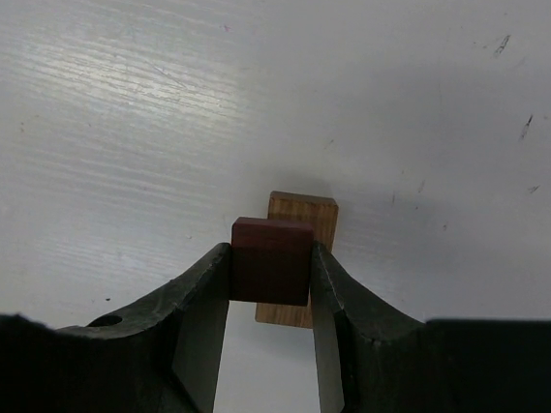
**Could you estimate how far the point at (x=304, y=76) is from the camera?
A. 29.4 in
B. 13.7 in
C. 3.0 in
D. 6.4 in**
D

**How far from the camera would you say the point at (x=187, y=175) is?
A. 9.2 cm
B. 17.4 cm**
B

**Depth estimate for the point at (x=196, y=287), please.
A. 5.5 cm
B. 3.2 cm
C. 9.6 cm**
C

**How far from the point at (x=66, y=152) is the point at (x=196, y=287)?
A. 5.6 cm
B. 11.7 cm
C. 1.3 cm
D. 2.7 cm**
B

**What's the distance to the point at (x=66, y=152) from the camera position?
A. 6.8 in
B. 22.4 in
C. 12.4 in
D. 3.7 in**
A

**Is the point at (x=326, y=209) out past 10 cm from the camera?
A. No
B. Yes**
B

